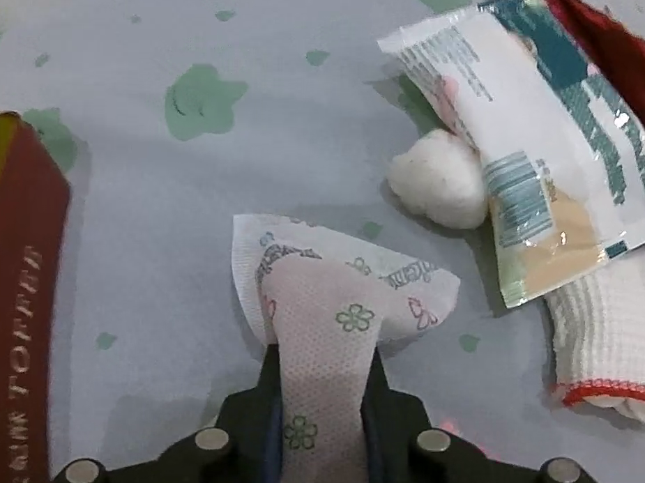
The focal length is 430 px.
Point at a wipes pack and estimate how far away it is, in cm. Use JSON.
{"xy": [546, 139], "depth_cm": 14.9}
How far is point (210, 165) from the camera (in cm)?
18.8
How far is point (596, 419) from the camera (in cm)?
13.5
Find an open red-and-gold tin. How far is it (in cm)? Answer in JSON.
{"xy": [9, 265], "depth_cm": 12.9}
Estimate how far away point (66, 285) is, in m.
0.159
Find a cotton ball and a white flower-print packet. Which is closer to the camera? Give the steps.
Cotton ball: pixel (441, 181), depth ≈ 16.1 cm
White flower-print packet: pixel (330, 320), depth ≈ 11.0 cm
Comparison: 11.0 < 16.1
Closer: white flower-print packet
